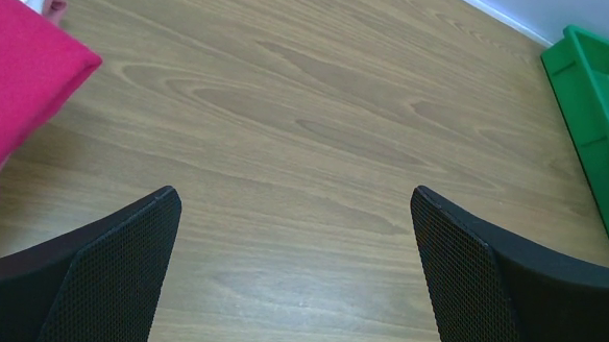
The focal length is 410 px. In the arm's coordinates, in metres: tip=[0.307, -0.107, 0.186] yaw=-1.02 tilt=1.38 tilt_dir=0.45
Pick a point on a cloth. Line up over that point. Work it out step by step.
Cloth: pixel (30, 65)
Going straight down, the gripper lands at: (184, 273)
Offset right in the image ~ -0.109 m
Offset up in the image ~ 0.077 m
Image right, in the arm's axes = (cos(yaw), sin(yaw)) = (cos(-1.02), sin(-1.02)) = (0.523, -0.852)
Image up, in the arm's axes = (-sin(yaw), cos(yaw)) = (0.852, 0.523)
Move = offset right * image right + offset up * image up = -0.109 * (0.523, -0.852) + 0.077 * (0.852, 0.523) = (0.009, 0.133) m
Target = tip + move = (0.307, -0.107) + (0.009, 0.133) = (0.316, 0.026) m
Length of the move = sqrt(0.009**2 + 0.133**2) = 0.133 m
Already lined up (within 0.02 m)? 0.133 >= 0.02, so no
